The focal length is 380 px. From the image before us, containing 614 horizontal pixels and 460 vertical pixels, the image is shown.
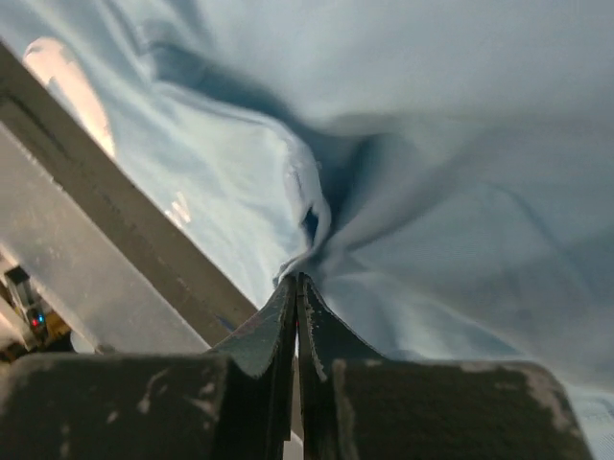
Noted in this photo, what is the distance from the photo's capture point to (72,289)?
0.490 meters

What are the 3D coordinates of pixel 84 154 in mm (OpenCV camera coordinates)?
(-157, -56, 264)

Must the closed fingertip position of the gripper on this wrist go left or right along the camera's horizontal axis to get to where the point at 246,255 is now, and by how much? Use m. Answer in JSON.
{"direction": "left", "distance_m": 0.028}

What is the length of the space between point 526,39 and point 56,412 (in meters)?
0.108

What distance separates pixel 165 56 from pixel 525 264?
5.87 inches

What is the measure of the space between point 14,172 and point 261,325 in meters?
0.403

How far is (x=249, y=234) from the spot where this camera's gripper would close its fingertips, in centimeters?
4.6

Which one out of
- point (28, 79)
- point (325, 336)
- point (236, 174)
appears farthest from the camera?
point (28, 79)

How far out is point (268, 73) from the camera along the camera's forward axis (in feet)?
0.420

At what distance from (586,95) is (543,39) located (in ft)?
0.053

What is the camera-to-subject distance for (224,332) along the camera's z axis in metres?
0.289

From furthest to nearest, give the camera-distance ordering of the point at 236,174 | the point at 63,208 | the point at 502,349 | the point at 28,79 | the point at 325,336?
the point at 63,208 > the point at 28,79 > the point at 236,174 > the point at 502,349 > the point at 325,336

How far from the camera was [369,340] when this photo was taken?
17.3cm

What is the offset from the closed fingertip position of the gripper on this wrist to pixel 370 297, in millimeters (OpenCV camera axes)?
(30, 7, 8)

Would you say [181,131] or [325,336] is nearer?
[325,336]

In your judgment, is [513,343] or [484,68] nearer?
[484,68]

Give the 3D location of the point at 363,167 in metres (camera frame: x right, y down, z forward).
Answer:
(0.019, -0.022, 0.127)

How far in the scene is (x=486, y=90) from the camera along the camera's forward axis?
9.5 centimetres

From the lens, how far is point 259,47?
125mm

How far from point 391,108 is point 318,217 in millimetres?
48

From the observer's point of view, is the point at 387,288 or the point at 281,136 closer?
the point at 281,136

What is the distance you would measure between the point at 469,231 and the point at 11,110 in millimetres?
349

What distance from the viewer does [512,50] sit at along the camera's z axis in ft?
0.290

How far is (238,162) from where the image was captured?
0.154m

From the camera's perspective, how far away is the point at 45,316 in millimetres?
776

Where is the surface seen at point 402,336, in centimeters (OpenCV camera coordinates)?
(4.1, 4.5, 16.2)

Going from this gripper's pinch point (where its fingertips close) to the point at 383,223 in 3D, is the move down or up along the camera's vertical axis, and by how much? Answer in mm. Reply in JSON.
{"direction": "up", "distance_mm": 23}
